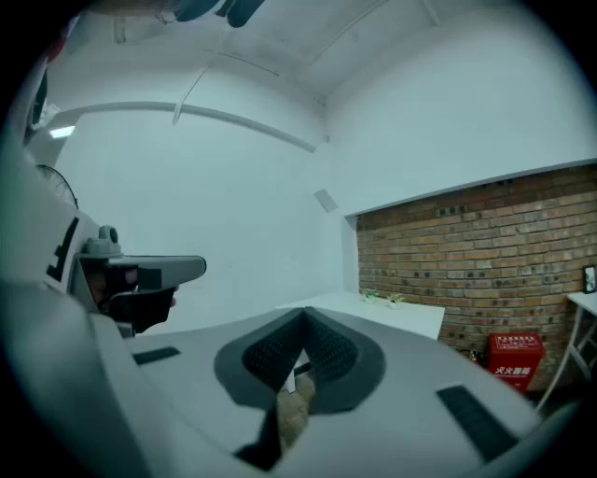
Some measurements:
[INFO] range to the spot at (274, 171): 104.3 cm
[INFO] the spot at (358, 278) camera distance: 123.8 cm
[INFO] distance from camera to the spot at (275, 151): 106.5 cm
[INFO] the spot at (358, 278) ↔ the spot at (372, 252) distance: 28.4 cm
